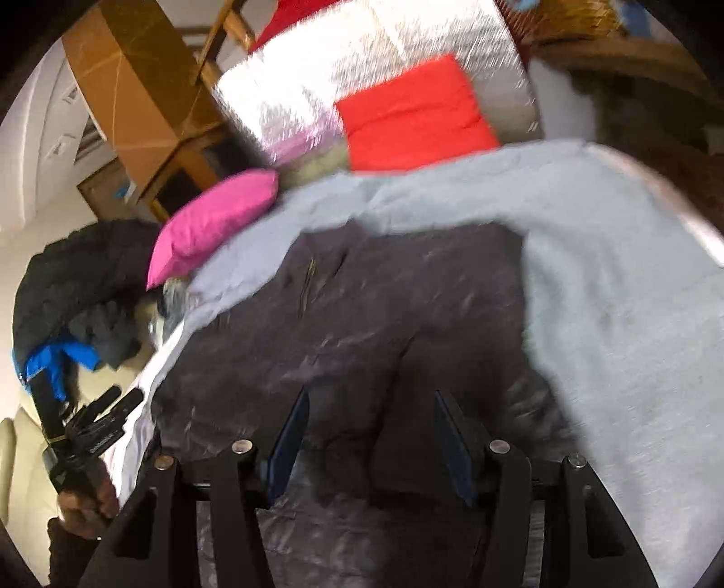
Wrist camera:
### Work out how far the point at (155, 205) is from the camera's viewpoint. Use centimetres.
83.3

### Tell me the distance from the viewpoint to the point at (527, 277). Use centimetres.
22.5

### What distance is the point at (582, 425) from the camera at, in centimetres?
13.0

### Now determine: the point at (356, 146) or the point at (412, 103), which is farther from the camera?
point at (356, 146)

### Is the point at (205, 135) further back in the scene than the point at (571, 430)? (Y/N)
Y

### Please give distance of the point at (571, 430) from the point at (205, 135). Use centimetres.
116.0

